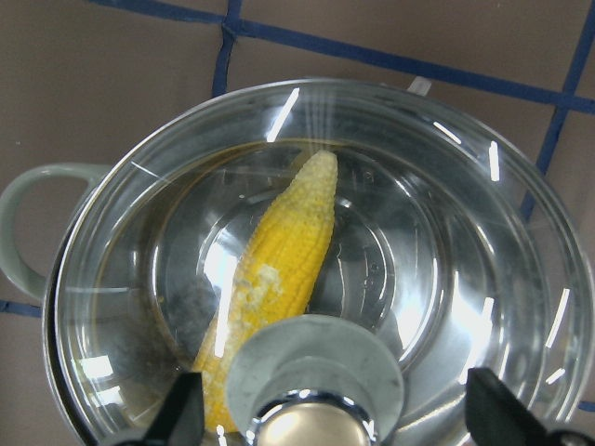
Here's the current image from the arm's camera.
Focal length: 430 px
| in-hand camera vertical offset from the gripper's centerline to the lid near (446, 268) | 2.1 centimetres up |
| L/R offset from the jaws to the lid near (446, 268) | 7.6 centimetres right |
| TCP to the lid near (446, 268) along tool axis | 10.2 centimetres |
